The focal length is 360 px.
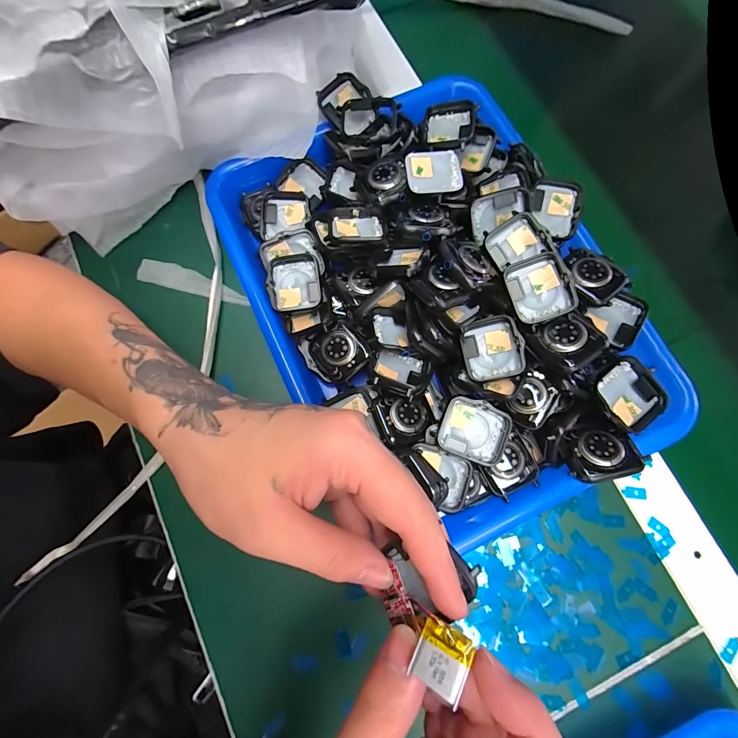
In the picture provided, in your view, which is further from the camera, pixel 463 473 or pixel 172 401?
pixel 463 473

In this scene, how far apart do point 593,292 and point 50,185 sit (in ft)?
1.232

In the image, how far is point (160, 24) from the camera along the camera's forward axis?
0.197 m

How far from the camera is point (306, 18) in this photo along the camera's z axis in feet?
0.707

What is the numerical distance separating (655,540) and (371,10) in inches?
20.32

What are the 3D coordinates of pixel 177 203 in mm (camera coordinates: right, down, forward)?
(-161, -139, 302)

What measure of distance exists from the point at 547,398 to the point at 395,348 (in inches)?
4.19

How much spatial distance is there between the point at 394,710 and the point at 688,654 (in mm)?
233

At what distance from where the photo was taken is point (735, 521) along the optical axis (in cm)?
96.4

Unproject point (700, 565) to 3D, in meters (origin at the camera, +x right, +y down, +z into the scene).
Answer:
(0.226, 0.134, 0.245)

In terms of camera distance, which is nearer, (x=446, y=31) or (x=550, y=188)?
(x=550, y=188)

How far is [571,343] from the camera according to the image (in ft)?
0.725

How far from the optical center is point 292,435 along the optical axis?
0.474 feet

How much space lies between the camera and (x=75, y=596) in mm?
261

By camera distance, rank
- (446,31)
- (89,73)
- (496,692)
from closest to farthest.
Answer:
1. (496,692)
2. (89,73)
3. (446,31)

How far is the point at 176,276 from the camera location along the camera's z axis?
0.953 ft

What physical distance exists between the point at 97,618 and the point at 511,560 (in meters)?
0.306

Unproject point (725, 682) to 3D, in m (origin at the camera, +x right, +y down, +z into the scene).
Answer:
(0.229, 0.201, 0.230)

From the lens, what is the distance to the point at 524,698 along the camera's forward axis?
0.393ft

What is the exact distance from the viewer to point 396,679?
0.135 metres

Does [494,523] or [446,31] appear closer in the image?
[494,523]

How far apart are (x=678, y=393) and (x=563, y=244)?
0.128 meters

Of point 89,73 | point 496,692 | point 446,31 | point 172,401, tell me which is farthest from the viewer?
point 446,31
